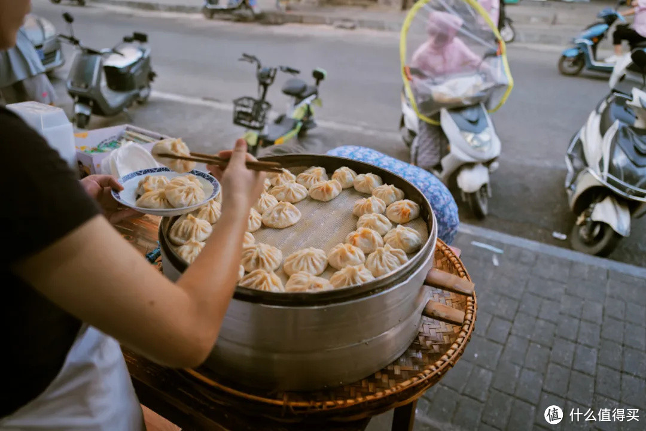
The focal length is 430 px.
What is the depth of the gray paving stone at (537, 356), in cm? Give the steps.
Edges: (540, 344), (533, 370)
True span ≈ 19.1 cm
Span in pixels = √((540 − 533)² + (370 − 344)²) = 27 px
Depth = focal length × true span ÷ span in pixels = 430 × 19.1 ÷ 27 = 304.2 cm
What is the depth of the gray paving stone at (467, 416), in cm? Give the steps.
Edges: (465, 397), (465, 430)
True span ≈ 22.3 cm
Span in pixels = 430 − 397 = 33 px
Depth = focal length × true span ÷ span in pixels = 430 × 22.3 ÷ 33 = 290.6 cm
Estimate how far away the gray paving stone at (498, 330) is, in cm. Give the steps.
Edges: (501, 318), (494, 341)
True span ≈ 18.6 cm
Span in pixels = √((501 − 494)² + (341 − 318)²) = 24 px
Depth = focal length × true span ÷ span in pixels = 430 × 18.6 ÷ 24 = 333.3 cm
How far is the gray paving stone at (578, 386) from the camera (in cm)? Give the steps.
Edges: (578, 371), (578, 405)
True span ≈ 22.7 cm
Span in pixels = 405 − 371 = 34 px
Depth = focal length × true span ÷ span in pixels = 430 × 22.7 ÷ 34 = 287.1 cm
